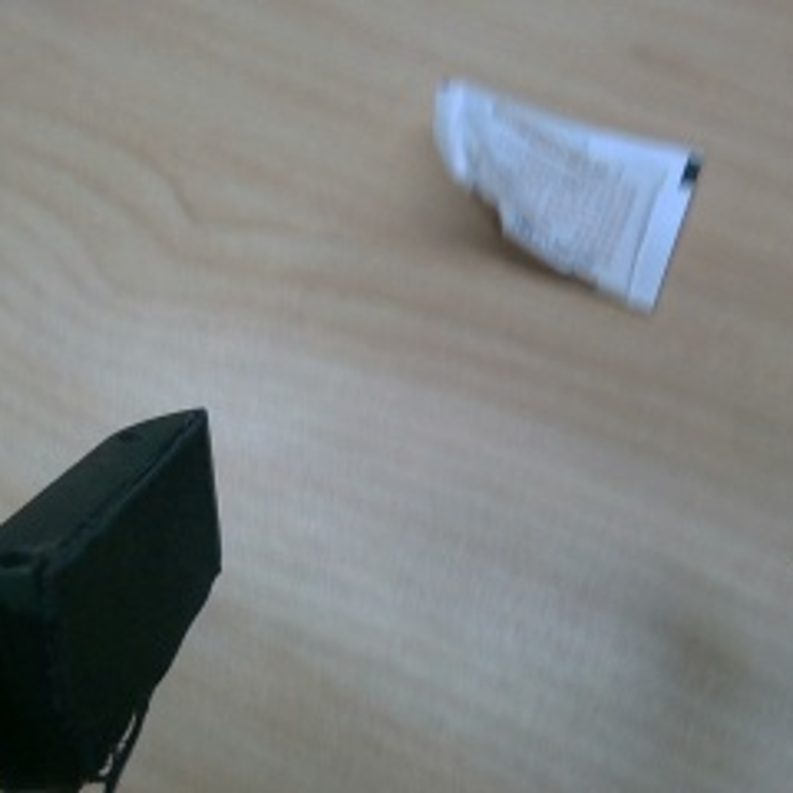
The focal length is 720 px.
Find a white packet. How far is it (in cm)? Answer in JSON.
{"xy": [586, 186], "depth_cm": 16.8}
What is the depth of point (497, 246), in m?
0.17
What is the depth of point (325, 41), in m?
0.21
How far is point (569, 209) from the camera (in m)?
0.17
